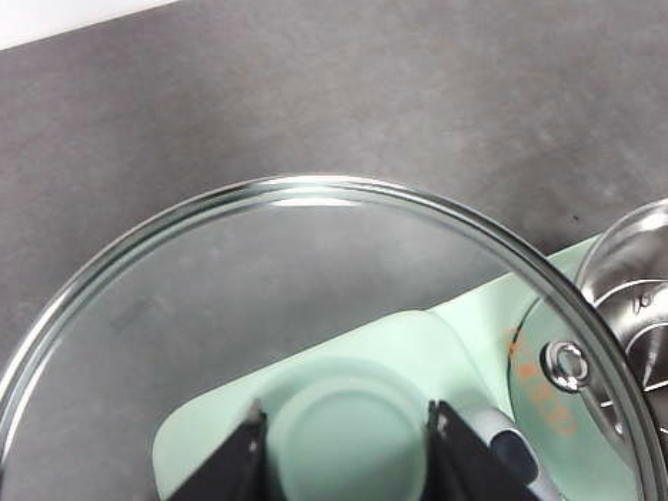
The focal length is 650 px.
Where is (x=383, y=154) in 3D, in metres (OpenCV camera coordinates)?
(0.036, -0.070, 0.477)

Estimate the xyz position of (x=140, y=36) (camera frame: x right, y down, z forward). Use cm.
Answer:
(-14.7, -16.3, 50.6)

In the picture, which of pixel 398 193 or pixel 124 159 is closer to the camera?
pixel 398 193

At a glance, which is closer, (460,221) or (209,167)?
(460,221)

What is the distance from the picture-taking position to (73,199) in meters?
0.447

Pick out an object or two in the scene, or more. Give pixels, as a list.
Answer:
- glass lid (310, 358)

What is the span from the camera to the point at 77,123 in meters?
0.471

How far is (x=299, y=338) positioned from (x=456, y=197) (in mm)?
153

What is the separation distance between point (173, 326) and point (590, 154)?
1.075ft

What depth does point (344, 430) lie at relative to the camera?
106mm

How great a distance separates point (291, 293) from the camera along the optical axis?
43.4 cm

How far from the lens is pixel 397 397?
0.358ft

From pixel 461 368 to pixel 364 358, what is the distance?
0.165 feet

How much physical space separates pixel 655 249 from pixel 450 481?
0.910ft

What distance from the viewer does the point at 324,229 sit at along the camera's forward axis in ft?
1.480

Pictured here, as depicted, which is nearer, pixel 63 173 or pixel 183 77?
pixel 63 173

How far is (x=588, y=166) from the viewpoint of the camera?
0.485 m

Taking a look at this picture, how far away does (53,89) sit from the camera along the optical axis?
48.1 cm
